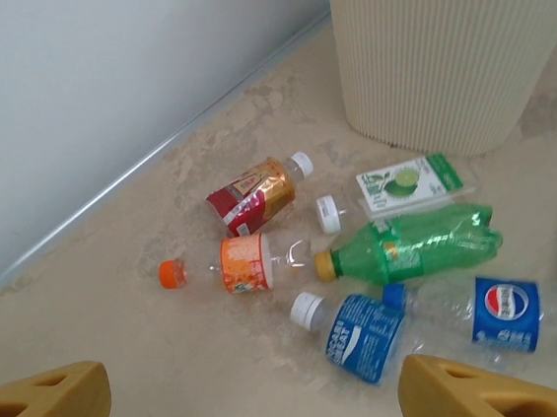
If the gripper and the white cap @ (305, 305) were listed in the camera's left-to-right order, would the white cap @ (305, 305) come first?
No
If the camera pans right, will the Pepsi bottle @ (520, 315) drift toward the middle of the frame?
Yes
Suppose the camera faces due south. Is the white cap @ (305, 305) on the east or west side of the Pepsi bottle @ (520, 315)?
East
